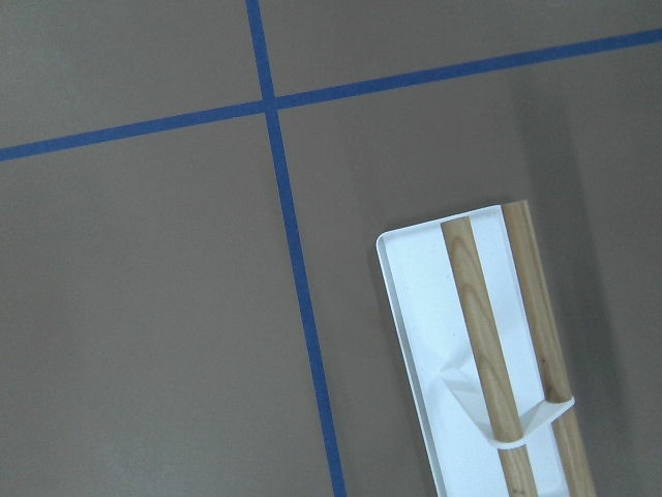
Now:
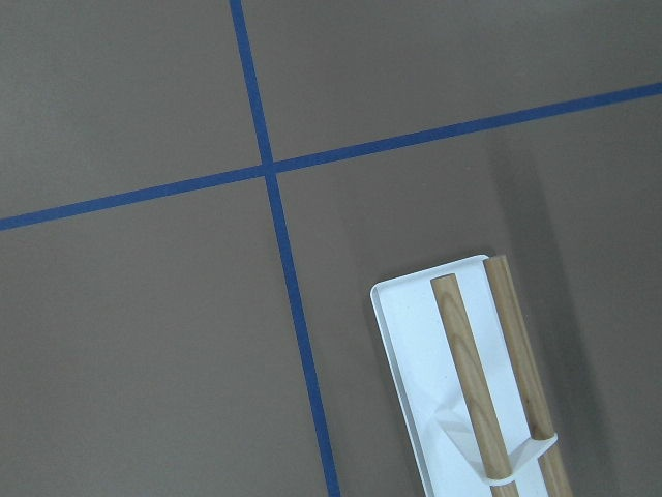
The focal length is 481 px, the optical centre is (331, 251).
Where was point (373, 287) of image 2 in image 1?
[380, 236]
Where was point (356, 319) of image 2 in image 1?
[360, 270]
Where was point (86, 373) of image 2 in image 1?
[75, 318]
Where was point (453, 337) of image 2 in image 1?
[464, 287]
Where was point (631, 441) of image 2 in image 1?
[650, 409]
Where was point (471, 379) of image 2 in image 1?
[481, 333]
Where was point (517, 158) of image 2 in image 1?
[545, 99]
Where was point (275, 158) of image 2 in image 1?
[277, 93]
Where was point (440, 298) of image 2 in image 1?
[450, 243]
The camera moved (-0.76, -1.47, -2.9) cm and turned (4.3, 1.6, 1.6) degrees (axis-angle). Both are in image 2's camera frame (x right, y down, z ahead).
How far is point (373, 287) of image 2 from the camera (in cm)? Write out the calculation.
Same point in image 1: (380, 236)
Lens distortion: small
With the camera's turn undone = (380, 236) rotated by (-4.3, -1.6, -1.6) degrees = (367, 271)
Parallax in y = 271 - 287 = -16 px
Pixels from centre = 271 - 251 = 20 px
Depth = (focal length * move down - pixels from centre * move ahead) / parallax = (481 * (-1.47) - 20 * (-2.9)) / (-16) = (-707.07 - (-58)) / (-16) = -649.07 / (-16) = 40.6 cm
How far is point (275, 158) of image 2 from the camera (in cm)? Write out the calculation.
Same point in image 1: (277, 93)
Lens distortion: small
With the camera's turn undone = (277, 93) rotated by (-4.3, -1.6, -1.6) degrees = (261, 133)
Parallax in y = 133 - 158 = -25 px
Pixels from centre = 133 - 251 = -118 px
Depth = (focal length * move down - pixels from centre * move ahead) / parallax = (481 * (-1.47) - (-118) * (-2.9)) / (-25) = (-707.07 - 342.2) / (-25) = -1049.27 / (-25) = 42.0 cm
